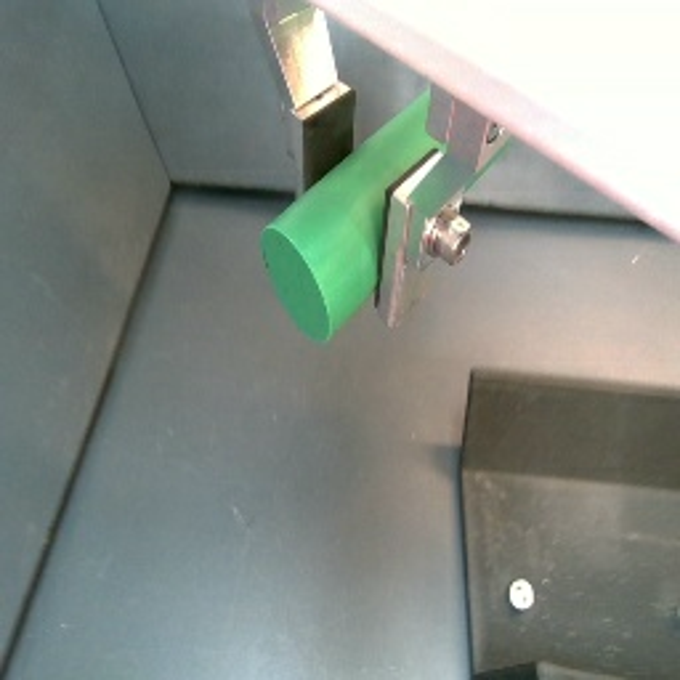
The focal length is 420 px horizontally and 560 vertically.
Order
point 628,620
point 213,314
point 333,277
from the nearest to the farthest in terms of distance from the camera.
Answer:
point 333,277, point 628,620, point 213,314

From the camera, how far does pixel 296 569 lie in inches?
8.01

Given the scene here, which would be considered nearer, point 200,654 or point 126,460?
point 200,654

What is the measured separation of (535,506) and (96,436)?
23.7 cm

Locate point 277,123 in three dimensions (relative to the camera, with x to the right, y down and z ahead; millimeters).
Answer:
(-39, -117, 295)

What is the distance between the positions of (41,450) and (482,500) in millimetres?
224

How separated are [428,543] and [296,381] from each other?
0.099 metres

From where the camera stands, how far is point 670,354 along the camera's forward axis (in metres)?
0.253

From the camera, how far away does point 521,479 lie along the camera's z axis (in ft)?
0.703

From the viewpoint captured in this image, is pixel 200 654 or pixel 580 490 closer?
pixel 200 654

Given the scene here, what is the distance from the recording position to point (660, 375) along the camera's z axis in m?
0.247

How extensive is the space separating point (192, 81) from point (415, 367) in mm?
217

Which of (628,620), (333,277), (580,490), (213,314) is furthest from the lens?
(213,314)

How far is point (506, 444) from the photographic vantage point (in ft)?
0.697

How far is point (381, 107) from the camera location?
0.288 meters

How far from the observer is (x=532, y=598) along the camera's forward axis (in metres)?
0.185

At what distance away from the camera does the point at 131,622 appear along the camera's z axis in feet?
0.636

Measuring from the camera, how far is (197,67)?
0.293 meters

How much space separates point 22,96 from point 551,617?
345mm

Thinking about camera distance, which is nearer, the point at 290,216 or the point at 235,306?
the point at 290,216

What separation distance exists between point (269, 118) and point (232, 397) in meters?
0.153

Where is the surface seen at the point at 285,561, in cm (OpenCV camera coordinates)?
(-2.3, 8.1, 20.5)

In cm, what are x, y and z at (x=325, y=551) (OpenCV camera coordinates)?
(-0.3, 7.8, 20.7)
